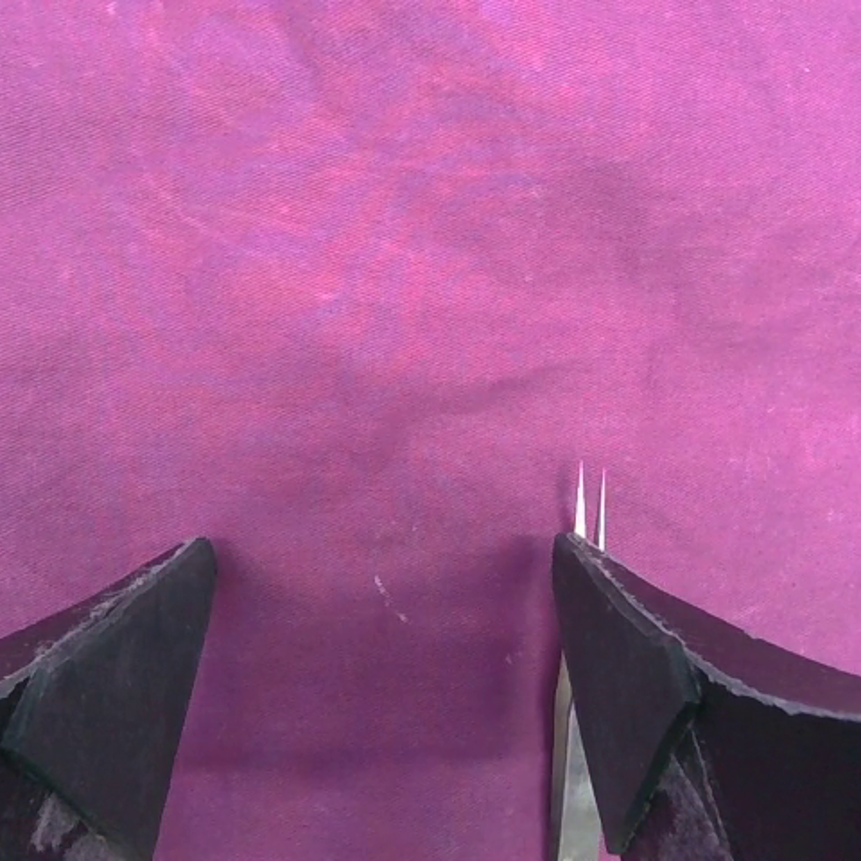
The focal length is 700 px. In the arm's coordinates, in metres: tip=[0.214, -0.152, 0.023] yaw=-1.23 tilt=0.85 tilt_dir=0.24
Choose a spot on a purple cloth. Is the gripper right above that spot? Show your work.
Purple cloth: pixel (296, 282)
Spot straight below the gripper: (380, 544)
Error right in the image ≈ -0.018 m
Error up in the image ≈ 0.059 m
Image right, in the arm's axes = (cos(yaw), sin(yaw)) = (cos(-1.23), sin(-1.23)) = (0.334, -0.942)
Image up, in the arm's axes = (-sin(yaw), cos(yaw)) = (0.942, 0.334)
Move = error right × image right + error up × image up = -0.018 × (0.334, -0.942) + 0.059 × (0.942, 0.334) = (0.050, 0.037) m
New position = tip + move = (0.214, -0.152) + (0.050, 0.037) = (0.264, -0.115) m
Length of the move = √(0.050² + 0.037²) = 0.062 m
Lined up (within 0.02 m)? 0.062 ≥ 0.02, so no
